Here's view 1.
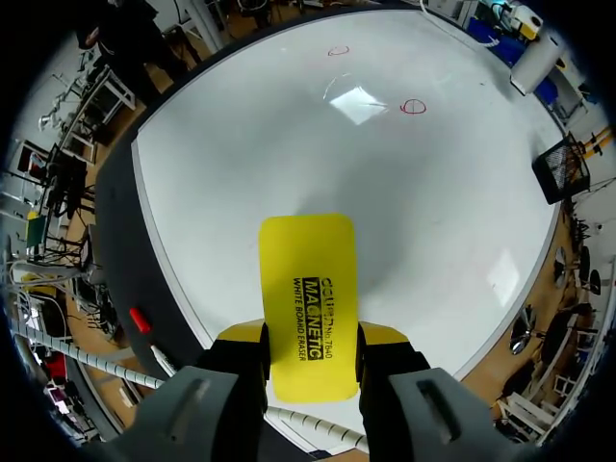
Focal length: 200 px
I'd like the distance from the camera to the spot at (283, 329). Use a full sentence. Relative to the camera, the spot at (283, 329) sits at a depth of 87 millimeters.
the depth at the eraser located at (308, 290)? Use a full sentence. The range from the camera to the eraser located at (308, 290) is 90 millimeters.
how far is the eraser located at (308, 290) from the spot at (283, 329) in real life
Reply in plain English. Straight-line distance, the spot at (283, 329) to the eraser located at (308, 290): 23 millimeters.
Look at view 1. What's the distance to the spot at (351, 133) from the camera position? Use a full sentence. The spot at (351, 133) lies at roughly 186 millimeters from the camera.
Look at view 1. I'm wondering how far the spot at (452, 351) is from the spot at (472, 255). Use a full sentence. The spot at (472, 255) and the spot at (452, 351) are 98 millimeters apart.
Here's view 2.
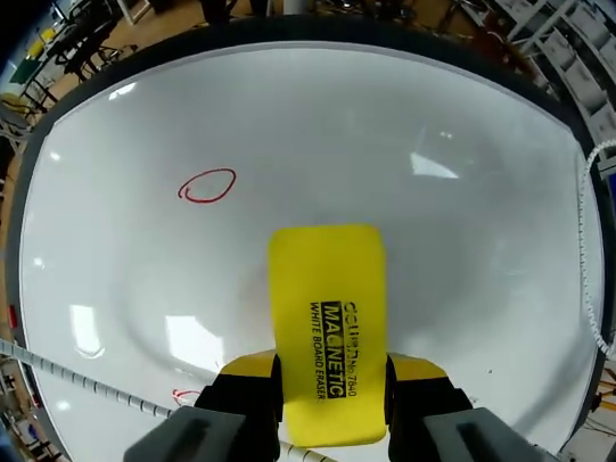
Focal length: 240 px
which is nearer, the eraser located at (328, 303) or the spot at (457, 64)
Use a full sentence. Out of the eraser located at (328, 303) and the spot at (457, 64), closest to the camera is the eraser located at (328, 303).
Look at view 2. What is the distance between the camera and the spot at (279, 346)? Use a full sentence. From the lens, the spot at (279, 346) is about 86 millimeters away.
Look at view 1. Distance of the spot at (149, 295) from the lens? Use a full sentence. The depth of the spot at (149, 295) is 187 millimeters.
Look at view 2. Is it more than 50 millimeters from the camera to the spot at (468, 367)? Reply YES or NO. YES.
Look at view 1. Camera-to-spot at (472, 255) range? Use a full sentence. The distance from the camera to the spot at (472, 255) comes out to 154 millimeters.
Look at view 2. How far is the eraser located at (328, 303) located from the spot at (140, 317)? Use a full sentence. The Euclidean distance from the eraser located at (328, 303) to the spot at (140, 317) measures 146 millimeters.
